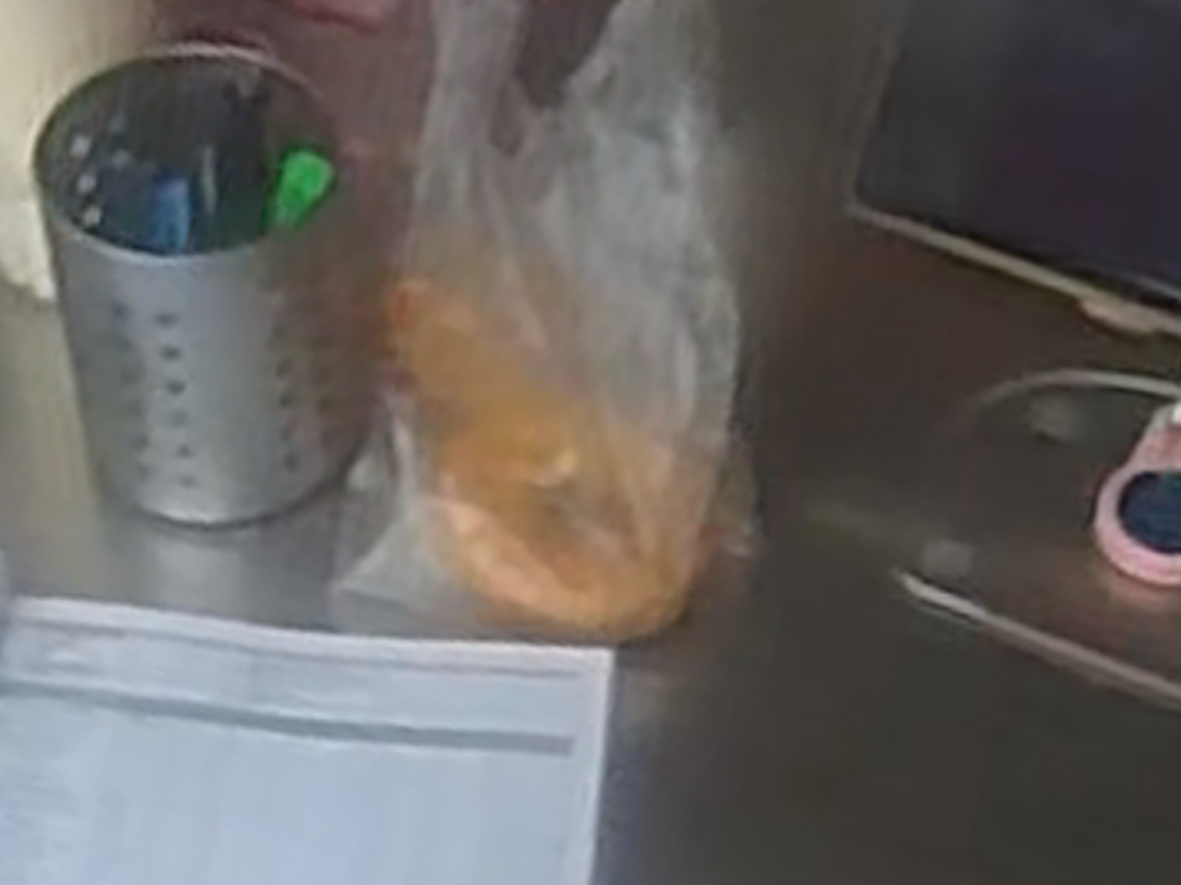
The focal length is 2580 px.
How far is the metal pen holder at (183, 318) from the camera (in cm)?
83.9
